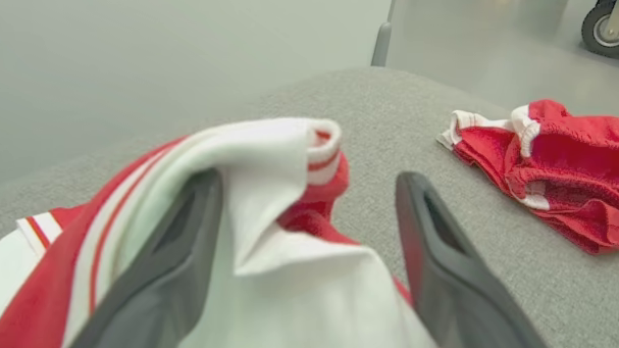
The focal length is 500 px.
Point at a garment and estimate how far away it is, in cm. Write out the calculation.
Position in the image: (594, 171)
Opposite edges: (536, 215), (603, 116)
Size in pixels = √((603 − 536)² + (215 − 116)²) = 120 px
Physical size ≈ 8.2 cm
Distance = focal length × physical size ÷ size in pixels = 500 × 8.2 ÷ 120 = 34.2 cm
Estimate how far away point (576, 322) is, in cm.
27.0
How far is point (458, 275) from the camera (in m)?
0.076
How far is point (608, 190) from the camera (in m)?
0.321
